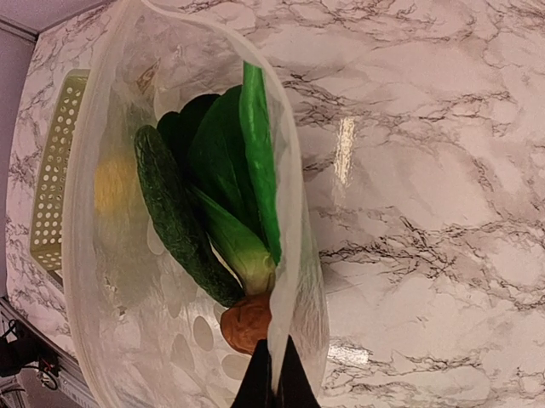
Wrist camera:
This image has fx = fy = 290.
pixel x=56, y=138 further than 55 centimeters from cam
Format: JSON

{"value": false}

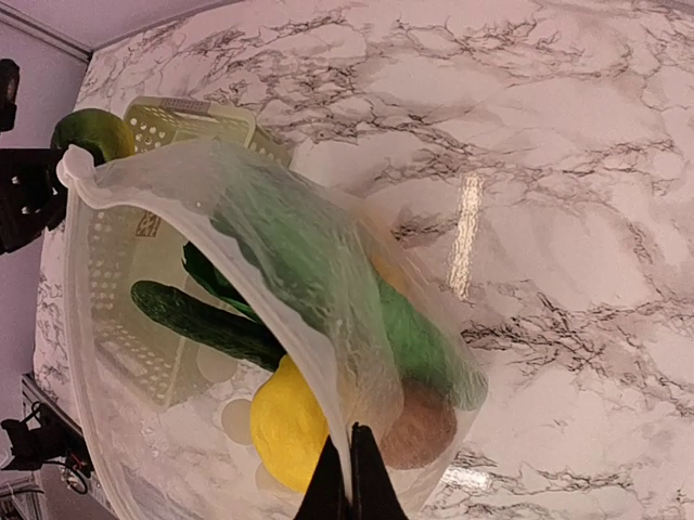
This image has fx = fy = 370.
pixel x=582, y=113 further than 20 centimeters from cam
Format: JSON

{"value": true}

